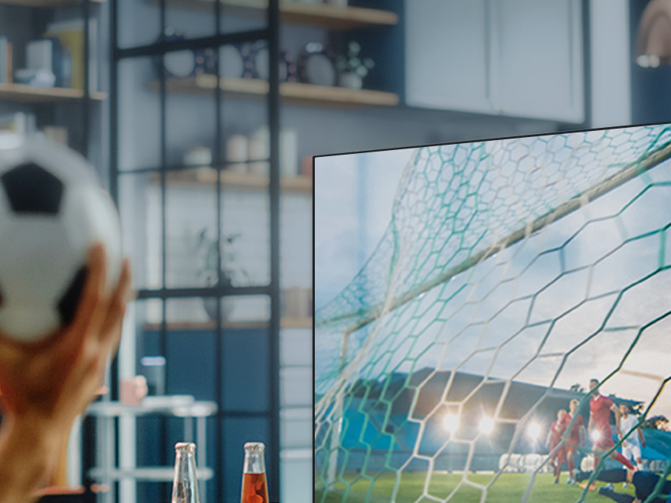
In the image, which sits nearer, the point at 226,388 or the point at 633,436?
the point at 633,436

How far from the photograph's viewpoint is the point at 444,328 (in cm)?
283

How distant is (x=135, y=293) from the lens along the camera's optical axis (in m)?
6.38

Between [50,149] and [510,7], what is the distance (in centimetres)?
647

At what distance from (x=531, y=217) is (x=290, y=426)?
3.99 m

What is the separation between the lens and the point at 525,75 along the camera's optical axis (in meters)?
7.22

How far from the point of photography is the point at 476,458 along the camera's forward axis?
2.79 metres

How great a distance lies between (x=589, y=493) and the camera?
265 centimetres

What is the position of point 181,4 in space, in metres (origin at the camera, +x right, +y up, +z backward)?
(-0.76, 1.21, -6.64)

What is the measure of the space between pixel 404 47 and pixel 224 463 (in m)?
2.32

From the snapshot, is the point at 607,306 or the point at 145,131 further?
the point at 145,131

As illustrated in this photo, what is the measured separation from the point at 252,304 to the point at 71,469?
1.19m

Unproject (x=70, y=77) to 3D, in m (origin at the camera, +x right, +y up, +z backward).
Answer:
(-1.31, 0.86, -6.66)

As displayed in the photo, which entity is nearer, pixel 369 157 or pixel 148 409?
pixel 369 157

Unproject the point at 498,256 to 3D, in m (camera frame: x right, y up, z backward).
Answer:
(0.33, -0.01, -2.78)

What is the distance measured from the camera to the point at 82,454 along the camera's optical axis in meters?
6.44

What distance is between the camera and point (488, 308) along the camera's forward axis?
2780 mm

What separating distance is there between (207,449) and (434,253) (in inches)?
150

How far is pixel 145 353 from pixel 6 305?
5.89 metres

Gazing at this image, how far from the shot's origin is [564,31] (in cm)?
721

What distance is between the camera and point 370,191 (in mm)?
2965
